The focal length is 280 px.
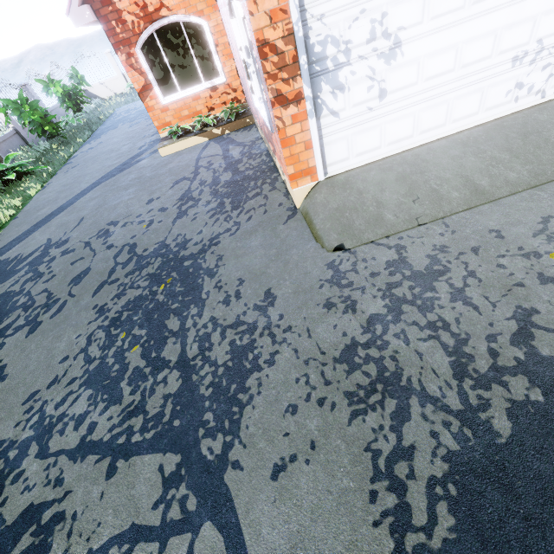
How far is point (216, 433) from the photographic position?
2430 mm

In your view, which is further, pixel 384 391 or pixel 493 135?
pixel 493 135

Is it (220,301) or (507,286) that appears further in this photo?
(220,301)

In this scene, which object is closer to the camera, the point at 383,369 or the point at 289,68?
the point at 383,369

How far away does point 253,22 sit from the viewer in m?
2.88

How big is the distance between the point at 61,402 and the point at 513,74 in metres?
7.12

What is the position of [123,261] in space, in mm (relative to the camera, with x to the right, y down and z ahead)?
(-2643, -261, 4766)

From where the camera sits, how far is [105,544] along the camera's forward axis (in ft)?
6.85

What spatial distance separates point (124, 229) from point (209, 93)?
208 inches

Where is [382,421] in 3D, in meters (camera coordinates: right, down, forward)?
(0.82, 1.13, 2.16)

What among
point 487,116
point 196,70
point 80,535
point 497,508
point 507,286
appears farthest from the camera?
point 196,70

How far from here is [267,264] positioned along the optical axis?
3756 mm

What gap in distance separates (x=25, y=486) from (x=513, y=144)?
22.3ft

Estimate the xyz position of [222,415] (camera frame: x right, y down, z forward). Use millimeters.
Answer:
(-500, 1265, 2521)

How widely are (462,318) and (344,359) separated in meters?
1.14

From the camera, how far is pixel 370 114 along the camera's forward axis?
383 cm

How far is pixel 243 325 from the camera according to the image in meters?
3.16

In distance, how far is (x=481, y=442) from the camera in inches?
75.7

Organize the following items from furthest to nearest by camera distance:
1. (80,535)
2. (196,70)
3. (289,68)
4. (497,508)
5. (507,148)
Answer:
(196,70), (507,148), (289,68), (80,535), (497,508)

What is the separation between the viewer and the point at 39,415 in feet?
9.98

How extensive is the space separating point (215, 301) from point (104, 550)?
2323 millimetres

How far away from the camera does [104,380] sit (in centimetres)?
314

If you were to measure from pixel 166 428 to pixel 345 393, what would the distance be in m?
1.68
